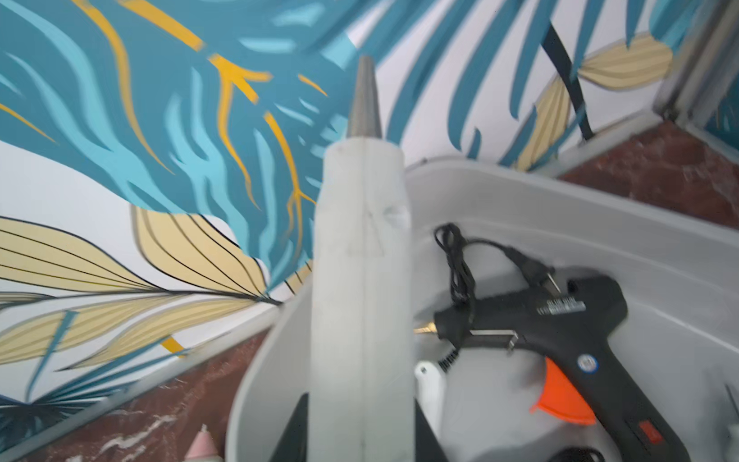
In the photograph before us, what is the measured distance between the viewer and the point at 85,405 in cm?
43.0

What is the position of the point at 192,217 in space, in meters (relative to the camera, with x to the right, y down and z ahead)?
(-0.164, -0.012, 0.274)

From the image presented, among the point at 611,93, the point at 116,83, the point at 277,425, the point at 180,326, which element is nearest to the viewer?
the point at 116,83

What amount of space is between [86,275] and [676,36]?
2.011 feet

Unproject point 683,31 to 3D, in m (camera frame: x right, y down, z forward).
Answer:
(0.306, -0.181, 0.314)

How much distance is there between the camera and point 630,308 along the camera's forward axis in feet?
0.871

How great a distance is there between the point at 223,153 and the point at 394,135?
0.495 ft

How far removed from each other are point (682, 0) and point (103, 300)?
0.617 meters

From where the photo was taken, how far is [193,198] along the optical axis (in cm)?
26.1

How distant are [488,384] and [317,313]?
26.4 centimetres

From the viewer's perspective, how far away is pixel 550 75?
0.298 metres

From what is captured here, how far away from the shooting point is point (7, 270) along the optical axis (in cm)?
24.6

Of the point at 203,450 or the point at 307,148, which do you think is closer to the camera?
the point at 307,148

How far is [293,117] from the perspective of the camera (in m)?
0.242

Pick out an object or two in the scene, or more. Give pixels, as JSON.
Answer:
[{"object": "white gun", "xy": [361, 297]}]

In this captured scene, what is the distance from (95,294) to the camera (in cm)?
29.5

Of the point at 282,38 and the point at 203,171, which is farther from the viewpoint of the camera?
the point at 203,171

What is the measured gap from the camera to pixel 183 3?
0.173 m
